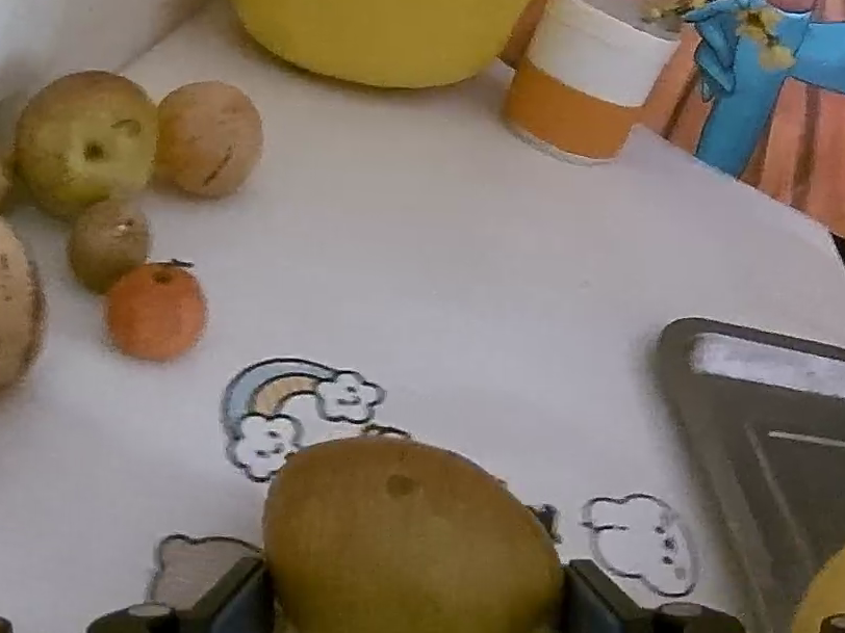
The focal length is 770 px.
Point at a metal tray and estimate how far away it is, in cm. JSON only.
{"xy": [799, 436], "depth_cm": 30.6}
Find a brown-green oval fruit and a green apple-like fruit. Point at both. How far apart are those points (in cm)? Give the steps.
Brown-green oval fruit: pixel (417, 580), depth: about 12.8 cm
Green apple-like fruit: pixel (87, 130), depth: about 22.0 cm
Offset across the image: about 15.5 cm
Depth offset = 22.0 - 12.8 = 9.2 cm
Total distance = sqrt(offset across the image^2 + depth offset^2) = sqrt(15.5^2 + 9.2^2) = 18.0 cm
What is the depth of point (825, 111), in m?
0.743
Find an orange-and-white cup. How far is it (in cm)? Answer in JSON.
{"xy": [596, 55], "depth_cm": 39.8}
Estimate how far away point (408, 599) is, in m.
0.128
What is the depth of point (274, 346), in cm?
24.2
